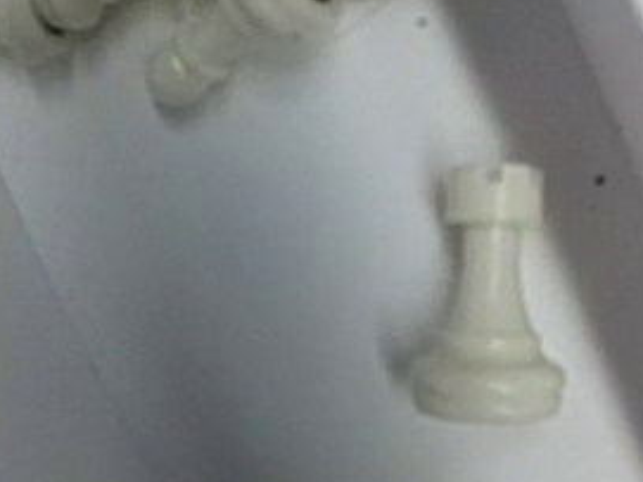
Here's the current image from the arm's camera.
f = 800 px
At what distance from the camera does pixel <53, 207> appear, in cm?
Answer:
10.7 cm
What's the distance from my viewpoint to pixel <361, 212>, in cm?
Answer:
9.7 cm
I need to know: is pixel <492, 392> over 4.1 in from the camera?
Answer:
Nope
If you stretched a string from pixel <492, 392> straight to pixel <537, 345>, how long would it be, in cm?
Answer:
0.8 cm
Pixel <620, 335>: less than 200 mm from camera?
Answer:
Yep
